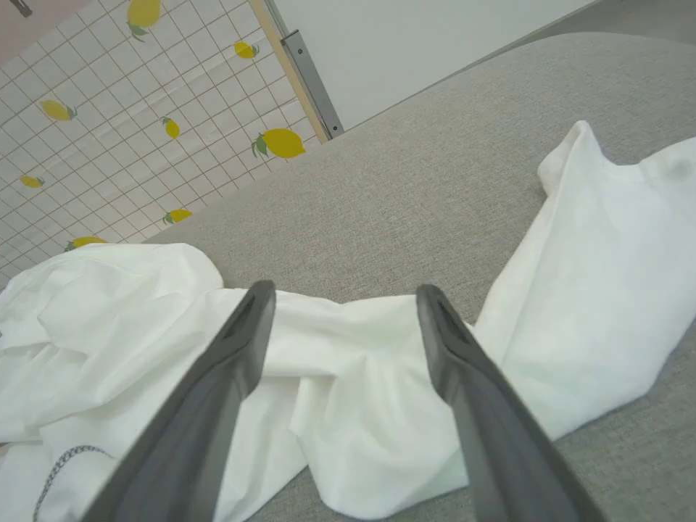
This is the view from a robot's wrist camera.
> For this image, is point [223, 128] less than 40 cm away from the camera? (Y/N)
N
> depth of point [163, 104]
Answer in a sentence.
Relative to the camera, point [163, 104] sits at a depth of 0.752 m.
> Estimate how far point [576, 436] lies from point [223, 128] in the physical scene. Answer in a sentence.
The direct distance between point [223, 128] and point [576, 436] works out to 0.853 m.
